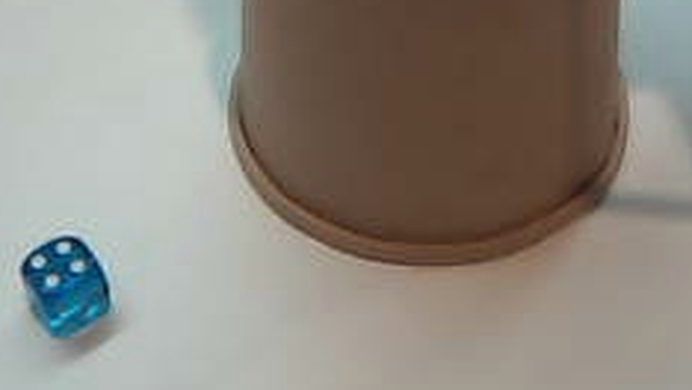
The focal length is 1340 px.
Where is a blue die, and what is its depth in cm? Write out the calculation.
Location: (63, 279)
Opposite edges: (44, 243), (86, 327)
Span in the image = √((86 − 44)² + (327 − 243)²) = 94 px
True span ≈ 1.6 cm
Distance = focal length × true span / span in the image = 1340 × 1.6 / 94 = 22.8 cm
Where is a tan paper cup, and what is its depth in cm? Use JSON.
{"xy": [424, 93], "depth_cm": 20.1}
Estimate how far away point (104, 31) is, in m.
0.274
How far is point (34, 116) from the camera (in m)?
0.259
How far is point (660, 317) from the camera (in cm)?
21.6
